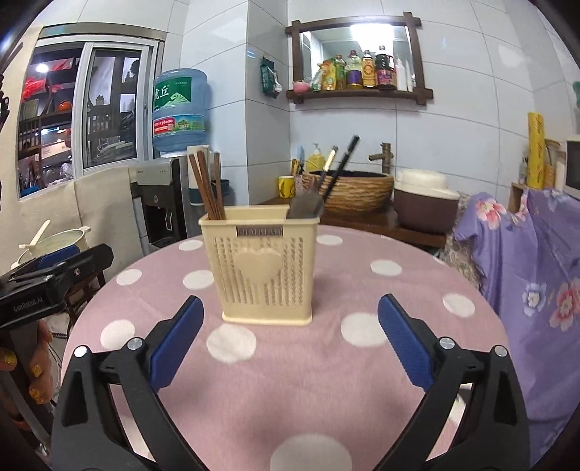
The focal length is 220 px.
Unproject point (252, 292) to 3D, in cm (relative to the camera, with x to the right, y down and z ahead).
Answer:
(-4.9, 7.7, 28.1)

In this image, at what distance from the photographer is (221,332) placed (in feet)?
0.916

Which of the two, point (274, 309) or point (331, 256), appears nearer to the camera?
point (274, 309)

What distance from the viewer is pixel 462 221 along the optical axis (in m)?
0.556

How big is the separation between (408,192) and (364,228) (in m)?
0.190

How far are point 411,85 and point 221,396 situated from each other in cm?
122.4

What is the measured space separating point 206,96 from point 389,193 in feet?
3.111

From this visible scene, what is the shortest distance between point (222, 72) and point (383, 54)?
2.503 ft

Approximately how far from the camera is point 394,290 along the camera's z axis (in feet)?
1.184

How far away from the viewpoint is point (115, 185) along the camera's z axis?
787mm

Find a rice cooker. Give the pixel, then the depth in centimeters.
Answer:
(424, 206), 57.4 centimeters

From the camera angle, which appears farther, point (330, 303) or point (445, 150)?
point (445, 150)

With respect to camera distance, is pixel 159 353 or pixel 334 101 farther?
pixel 334 101

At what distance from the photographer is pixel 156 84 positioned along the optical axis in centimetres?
68.3

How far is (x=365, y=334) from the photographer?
0.269 meters

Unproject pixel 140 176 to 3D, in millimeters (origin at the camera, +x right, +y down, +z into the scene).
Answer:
(-697, -266, 838)

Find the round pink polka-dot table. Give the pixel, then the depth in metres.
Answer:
(290, 380), 0.210 metres

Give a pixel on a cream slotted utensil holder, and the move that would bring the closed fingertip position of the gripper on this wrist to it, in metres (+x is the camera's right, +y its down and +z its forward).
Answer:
(261,268), offset (-0.036, 0.004, 0.135)

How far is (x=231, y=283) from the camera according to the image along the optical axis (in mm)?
277

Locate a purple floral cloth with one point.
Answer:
(536, 275)

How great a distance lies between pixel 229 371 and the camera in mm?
217
